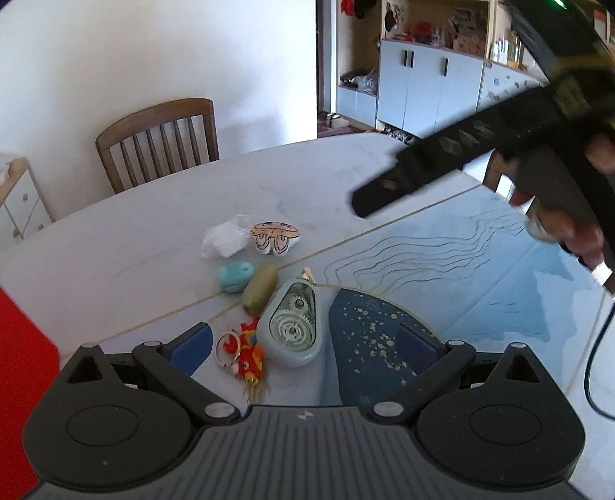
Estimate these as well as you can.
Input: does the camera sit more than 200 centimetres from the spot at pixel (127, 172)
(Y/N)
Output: N
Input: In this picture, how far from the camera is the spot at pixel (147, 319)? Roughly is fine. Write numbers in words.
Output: twenty-five centimetres
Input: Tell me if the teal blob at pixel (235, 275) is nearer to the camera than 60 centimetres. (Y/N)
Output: Y
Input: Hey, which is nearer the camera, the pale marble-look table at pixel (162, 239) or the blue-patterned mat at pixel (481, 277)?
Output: the blue-patterned mat
